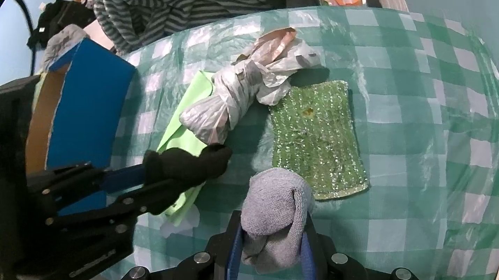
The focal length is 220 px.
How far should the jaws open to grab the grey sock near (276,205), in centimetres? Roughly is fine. 3cm
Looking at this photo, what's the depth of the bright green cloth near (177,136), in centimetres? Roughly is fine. 23cm
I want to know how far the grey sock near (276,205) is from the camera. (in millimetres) 102mm
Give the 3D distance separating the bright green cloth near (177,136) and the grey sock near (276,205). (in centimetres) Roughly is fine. 17cm
